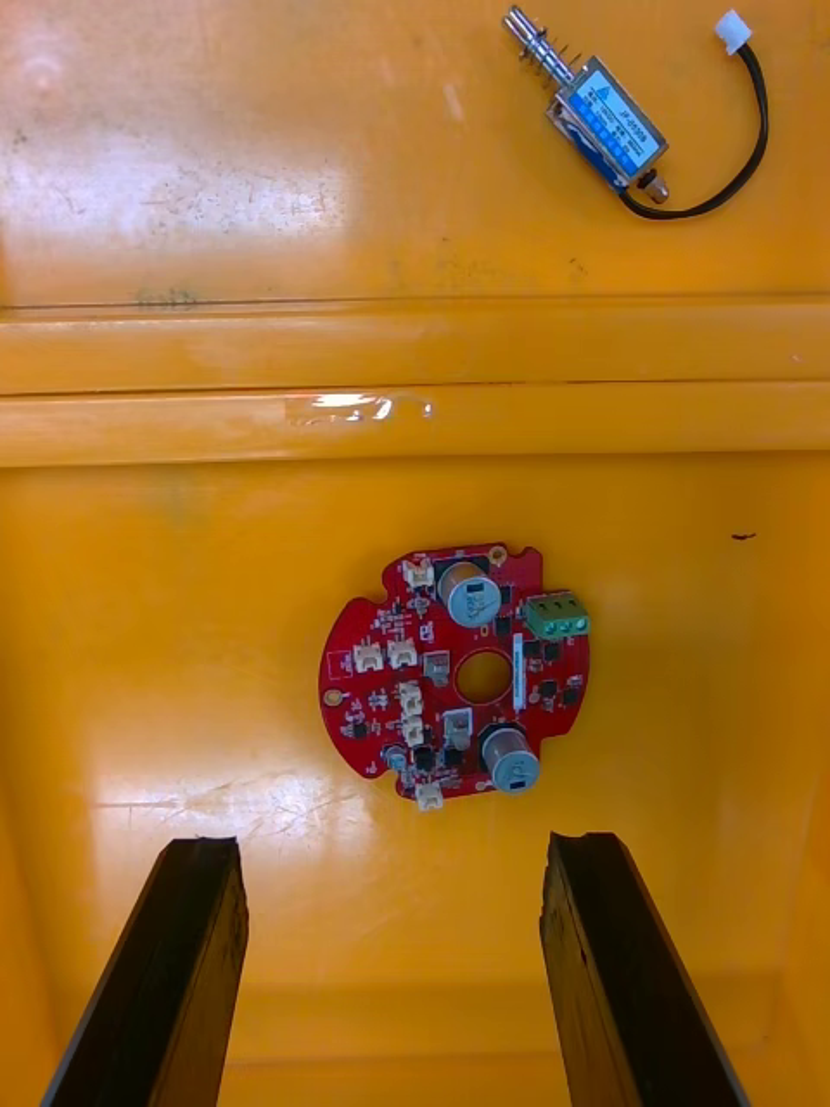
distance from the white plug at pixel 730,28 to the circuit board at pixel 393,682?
20.5 cm.
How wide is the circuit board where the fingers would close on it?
9.1 cm.
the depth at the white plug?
17.6 cm.
